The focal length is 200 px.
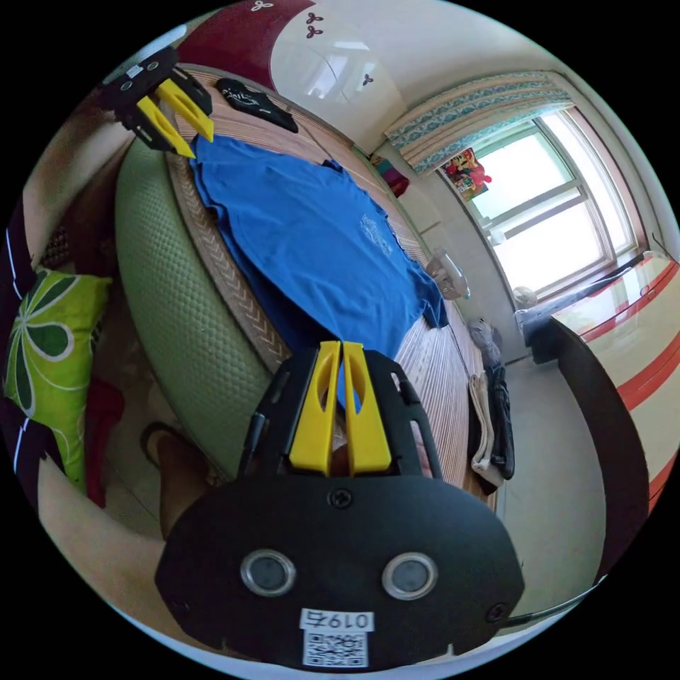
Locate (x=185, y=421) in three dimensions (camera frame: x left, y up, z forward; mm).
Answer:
(243, -118, 233)

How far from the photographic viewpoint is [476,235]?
182.5 centimetres

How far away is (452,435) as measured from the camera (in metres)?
0.565

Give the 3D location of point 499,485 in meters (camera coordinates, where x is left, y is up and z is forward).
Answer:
(-0.784, -0.717, 0.663)

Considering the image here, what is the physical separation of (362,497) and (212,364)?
23.8 cm

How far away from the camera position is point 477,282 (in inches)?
79.57

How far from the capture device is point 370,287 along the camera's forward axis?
490 mm

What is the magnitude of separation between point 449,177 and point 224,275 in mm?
2823

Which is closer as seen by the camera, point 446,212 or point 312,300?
point 312,300

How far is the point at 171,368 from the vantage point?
0.695 feet

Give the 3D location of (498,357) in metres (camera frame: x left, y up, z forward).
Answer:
(-1.811, -0.160, 1.930)

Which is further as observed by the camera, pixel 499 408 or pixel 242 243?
pixel 499 408

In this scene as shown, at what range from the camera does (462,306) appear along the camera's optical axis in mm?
2191

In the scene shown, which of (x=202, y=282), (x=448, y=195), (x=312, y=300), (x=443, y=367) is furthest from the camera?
(x=448, y=195)

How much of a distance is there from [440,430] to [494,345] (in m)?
2.041

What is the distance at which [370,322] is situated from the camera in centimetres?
43.1

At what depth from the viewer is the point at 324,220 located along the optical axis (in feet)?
1.455

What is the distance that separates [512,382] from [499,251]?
5.461 ft

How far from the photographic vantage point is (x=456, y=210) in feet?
5.923

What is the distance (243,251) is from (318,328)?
0.544ft

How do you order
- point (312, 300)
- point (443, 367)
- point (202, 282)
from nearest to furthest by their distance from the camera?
point (202, 282), point (312, 300), point (443, 367)

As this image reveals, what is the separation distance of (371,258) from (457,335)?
0.963 meters
